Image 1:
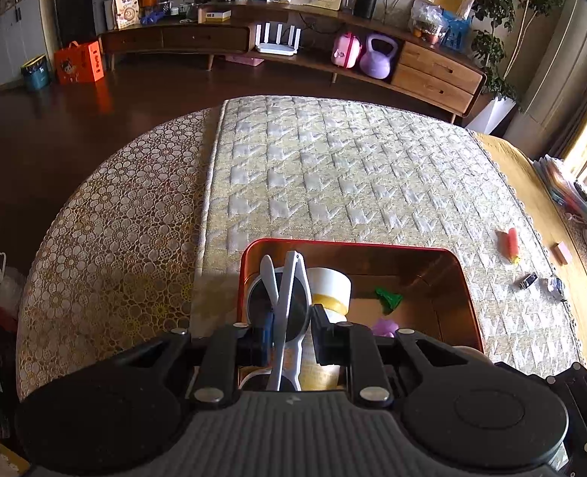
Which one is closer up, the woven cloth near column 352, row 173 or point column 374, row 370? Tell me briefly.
Should be point column 374, row 370.
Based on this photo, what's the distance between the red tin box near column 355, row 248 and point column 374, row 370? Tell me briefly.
That's roughly 14.7 centimetres.
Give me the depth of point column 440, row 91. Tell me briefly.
Around 128.9 centimetres.
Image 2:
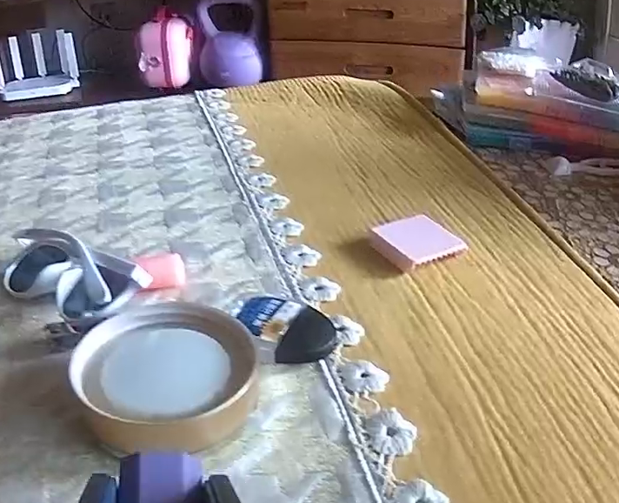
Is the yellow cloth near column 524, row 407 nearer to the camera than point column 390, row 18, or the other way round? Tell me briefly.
The yellow cloth near column 524, row 407 is closer to the camera.
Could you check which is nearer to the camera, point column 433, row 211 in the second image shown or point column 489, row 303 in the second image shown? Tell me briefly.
Point column 489, row 303 in the second image shown is closer to the camera.
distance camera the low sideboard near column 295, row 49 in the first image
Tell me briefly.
It's roughly 140.3 centimetres from the lens.
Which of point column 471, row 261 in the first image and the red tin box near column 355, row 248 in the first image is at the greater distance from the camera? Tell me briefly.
Probably point column 471, row 261 in the first image.
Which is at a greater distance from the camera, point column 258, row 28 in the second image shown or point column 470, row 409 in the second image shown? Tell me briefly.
That's point column 258, row 28 in the second image shown.
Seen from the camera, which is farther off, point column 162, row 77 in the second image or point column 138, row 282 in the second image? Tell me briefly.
Point column 162, row 77 in the second image is more distant.
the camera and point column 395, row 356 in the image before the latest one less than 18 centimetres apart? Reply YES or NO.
YES.
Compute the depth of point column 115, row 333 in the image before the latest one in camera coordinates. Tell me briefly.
Looks like 20.2 centimetres.
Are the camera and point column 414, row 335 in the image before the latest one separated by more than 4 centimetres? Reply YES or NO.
YES.
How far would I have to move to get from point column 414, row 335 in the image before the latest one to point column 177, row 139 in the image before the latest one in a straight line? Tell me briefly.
The distance is about 37.7 centimetres.
